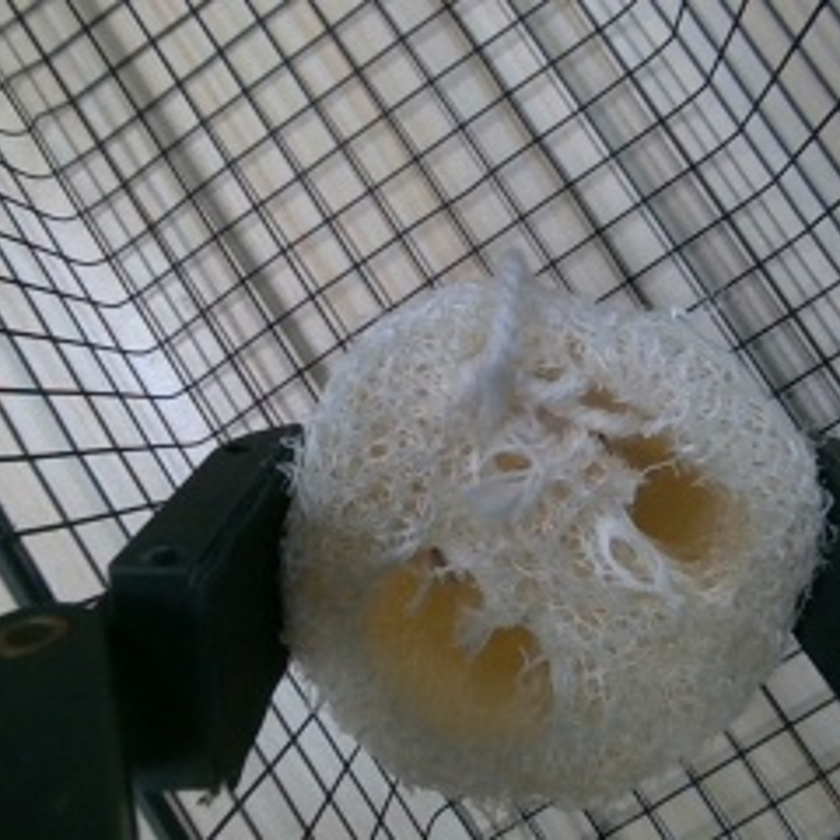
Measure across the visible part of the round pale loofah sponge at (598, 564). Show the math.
True size ≈ 5.0 cm
Opposite edges: (296, 492), (793, 611)
Size in pixels = √((793 - 296)² + (611 - 492)²) = 511 px
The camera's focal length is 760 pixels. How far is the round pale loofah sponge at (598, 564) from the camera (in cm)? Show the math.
Distance from the camera = focal length × true size / size in pixels = 760 × 5.0 / 511 = 7.4 cm
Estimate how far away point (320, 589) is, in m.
0.07
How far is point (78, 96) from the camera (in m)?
0.19
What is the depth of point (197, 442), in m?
0.19
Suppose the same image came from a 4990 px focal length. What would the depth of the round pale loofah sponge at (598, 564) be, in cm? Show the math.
Distance from the camera = focal length × true size / size in pixels = 4990 × 5.0 / 511 = 48.8 cm
